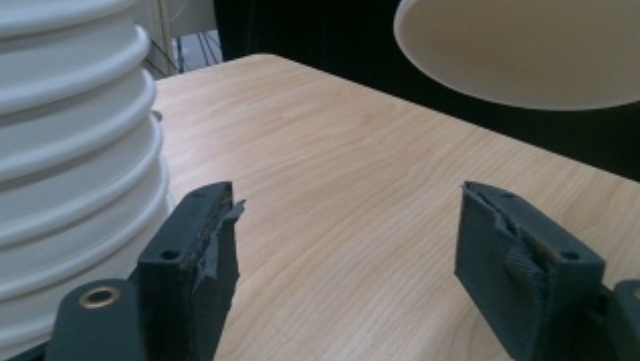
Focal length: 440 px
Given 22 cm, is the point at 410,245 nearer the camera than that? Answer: no
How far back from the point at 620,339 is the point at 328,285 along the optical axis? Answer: roughly 20.6 cm
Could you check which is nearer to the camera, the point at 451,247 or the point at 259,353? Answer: the point at 259,353
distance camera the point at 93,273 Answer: roughly 10.7 cm
